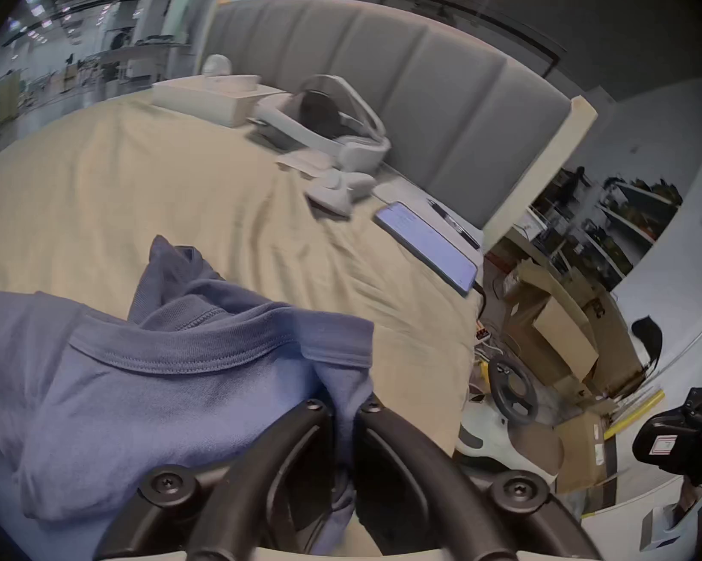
(1) Point (362,96) closer than point (388,312)?
Solution: no
(2) How far away from the viewer does point (217,292) sit, in metres? No need to be exact. Digits only.
Solution: 0.13
(3) How much is the distance from point (246,355) to point (217,292), in metres? No need to be exact. Digits only.
Solution: 0.05
(4) For this image, is the camera closer to point (238,191) or not, when compared with point (282,296)?
Solution: no
(5) Who's closer to the camera, point (246,355) or point (379,319)?
Solution: point (246,355)
(6) how far is it point (238,191) to point (379,319)
I need it in metres. No need to be exact. Digits only.
Solution: 0.21
